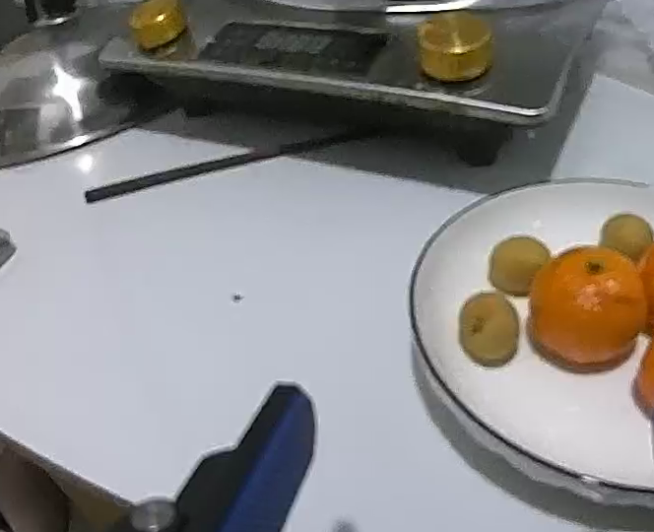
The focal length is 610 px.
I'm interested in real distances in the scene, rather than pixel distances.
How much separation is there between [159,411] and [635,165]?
12.39 inches

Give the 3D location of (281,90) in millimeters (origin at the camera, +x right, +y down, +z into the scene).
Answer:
(-30, -102, 347)

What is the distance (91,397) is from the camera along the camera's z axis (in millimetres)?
240

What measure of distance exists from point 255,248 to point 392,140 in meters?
0.137

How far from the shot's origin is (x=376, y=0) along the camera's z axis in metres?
0.365

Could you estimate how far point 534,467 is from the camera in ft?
0.527

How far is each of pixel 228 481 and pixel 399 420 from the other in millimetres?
132

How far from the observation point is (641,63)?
1.637 feet

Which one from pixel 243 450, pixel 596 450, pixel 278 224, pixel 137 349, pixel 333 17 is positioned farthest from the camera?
pixel 333 17

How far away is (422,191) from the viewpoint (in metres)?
0.340

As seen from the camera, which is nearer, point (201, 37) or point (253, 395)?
point (253, 395)

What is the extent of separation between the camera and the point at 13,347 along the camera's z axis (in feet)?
0.880

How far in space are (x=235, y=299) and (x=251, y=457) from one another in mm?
186

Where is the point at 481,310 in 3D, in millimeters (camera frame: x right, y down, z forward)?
(56, 16, 214)

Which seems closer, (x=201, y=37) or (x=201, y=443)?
(x=201, y=443)

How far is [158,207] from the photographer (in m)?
0.353

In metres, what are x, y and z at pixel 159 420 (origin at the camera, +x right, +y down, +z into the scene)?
(-0.068, 0.059, 0.227)

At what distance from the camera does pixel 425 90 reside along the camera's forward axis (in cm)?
29.9

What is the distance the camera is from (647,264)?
211 millimetres

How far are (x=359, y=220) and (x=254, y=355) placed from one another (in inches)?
4.17

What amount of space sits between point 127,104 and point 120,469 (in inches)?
13.65

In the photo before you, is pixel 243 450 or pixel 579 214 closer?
pixel 243 450

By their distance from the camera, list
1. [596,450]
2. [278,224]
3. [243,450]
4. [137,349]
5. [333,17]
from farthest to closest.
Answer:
[333,17], [278,224], [137,349], [596,450], [243,450]
